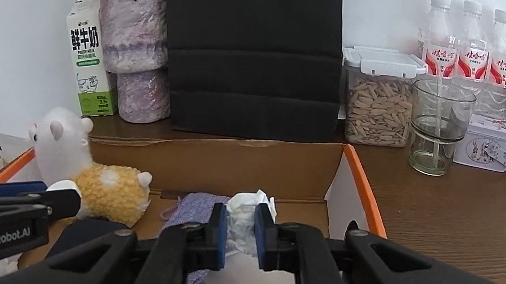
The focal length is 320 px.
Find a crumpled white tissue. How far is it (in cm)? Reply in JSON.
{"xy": [244, 211], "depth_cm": 12.8}
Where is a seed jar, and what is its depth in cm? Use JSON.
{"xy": [377, 101], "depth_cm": 39.7}
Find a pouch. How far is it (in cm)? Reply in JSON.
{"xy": [193, 207], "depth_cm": 29.9}
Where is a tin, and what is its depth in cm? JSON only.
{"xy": [487, 141], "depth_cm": 33.7}
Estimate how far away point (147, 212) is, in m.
0.311
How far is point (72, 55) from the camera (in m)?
0.516
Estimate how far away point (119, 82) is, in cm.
51.0
